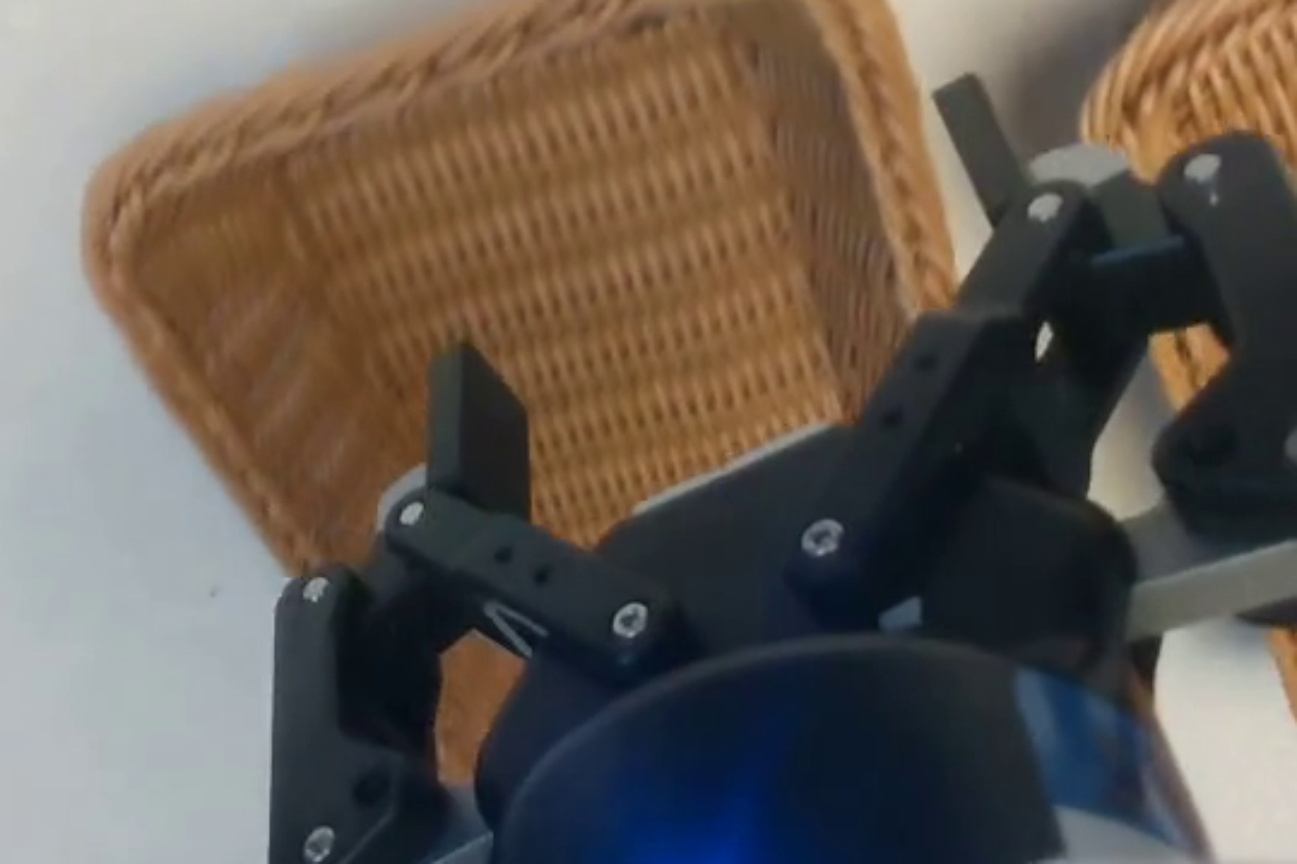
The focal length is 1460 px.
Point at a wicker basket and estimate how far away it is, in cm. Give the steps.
Pixel: (646, 176)
Endpoints: (175, 408), (920, 121)
Apparent size = √((920 − 175)² + (408 − 121)²) = 798 px
Real size ≈ 19.7 cm
Depth = focal length × real size ÷ apparent size = 1460 × 19.7 ÷ 798 = 36.0 cm
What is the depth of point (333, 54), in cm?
38.5
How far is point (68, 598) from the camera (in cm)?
52.0
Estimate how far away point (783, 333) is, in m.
0.431
